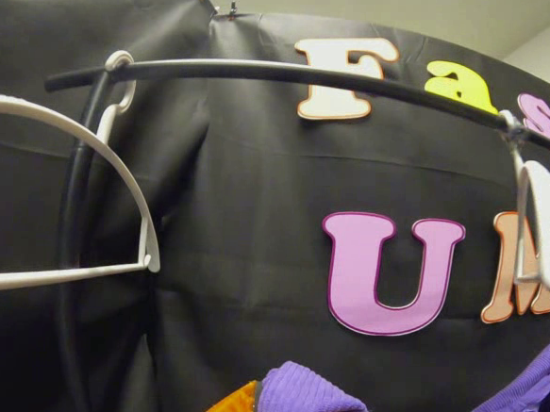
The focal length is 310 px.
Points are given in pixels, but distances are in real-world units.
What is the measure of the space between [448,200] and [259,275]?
0.428 metres

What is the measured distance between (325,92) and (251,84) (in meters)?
0.174

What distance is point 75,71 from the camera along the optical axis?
0.179m

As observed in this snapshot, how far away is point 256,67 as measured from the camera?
7.71 inches

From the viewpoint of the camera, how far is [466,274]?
526 mm

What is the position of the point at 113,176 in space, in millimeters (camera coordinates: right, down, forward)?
(-227, -53, 384)

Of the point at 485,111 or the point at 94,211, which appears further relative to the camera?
the point at 94,211

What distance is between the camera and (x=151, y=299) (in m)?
0.508

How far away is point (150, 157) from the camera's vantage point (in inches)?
18.08

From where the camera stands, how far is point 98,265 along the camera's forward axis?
362 mm

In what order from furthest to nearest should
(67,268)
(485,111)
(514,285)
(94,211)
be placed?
(514,285), (94,211), (485,111), (67,268)

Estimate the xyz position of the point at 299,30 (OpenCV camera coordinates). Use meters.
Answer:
(0.073, -0.593, 0.747)

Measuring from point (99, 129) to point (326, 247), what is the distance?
470mm

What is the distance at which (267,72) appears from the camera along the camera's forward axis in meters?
0.198

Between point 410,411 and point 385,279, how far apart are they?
37.1 cm

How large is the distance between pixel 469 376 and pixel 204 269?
0.663 m

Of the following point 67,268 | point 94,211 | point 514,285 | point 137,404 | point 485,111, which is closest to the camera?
point 67,268

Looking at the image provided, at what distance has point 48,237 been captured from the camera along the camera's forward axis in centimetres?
26.0

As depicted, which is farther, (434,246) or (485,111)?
(434,246)

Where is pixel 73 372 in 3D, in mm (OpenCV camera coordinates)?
(-131, 116, 132)

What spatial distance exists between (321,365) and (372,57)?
32.49 inches

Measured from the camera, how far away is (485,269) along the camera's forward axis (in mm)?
523

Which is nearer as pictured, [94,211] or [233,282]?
[94,211]
